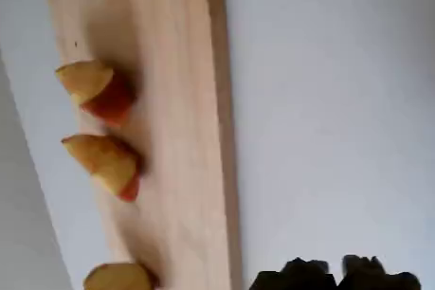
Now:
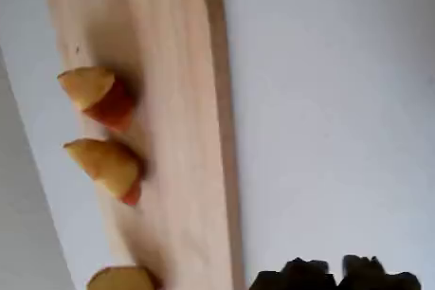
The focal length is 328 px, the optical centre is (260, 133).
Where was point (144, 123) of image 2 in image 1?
[143, 119]
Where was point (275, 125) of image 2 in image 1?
[275, 121]
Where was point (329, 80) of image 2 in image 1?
[330, 75]
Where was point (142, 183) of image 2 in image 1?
[140, 179]
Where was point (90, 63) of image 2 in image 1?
[89, 57]
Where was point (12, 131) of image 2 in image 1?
[10, 127]
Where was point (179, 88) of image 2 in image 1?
[178, 83]
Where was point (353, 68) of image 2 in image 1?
[356, 63]
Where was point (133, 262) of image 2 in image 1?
[130, 259]
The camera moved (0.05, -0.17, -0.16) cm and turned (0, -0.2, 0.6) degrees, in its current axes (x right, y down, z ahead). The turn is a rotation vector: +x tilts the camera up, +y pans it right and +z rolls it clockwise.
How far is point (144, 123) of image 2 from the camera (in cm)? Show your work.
In image 1: (143, 119)
Lens distortion: small
With the camera's turn undone = (143, 119) rotated by (0, 0.2, -0.6) degrees = (144, 120)
Disparity in y = 120 - 123 = -3 px, too small to triangulate
Depth by eye: about 18.4 cm
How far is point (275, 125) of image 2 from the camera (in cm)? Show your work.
In image 1: (275, 121)
Lens distortion: small
With the camera's turn undone = (275, 121) rotated by (0, 0.2, -0.6) degrees = (276, 121)
Disparity in y = 121 - 125 = -4 px, too small to triangulate
Depth by eye: about 14.1 cm
